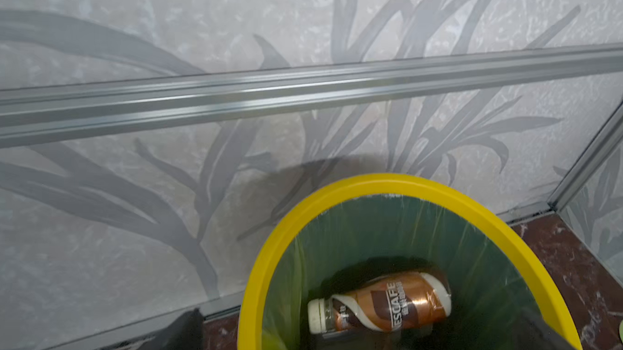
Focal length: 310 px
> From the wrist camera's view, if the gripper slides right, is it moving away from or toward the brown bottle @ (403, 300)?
Toward
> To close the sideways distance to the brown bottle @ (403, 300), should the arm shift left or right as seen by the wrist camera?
Right
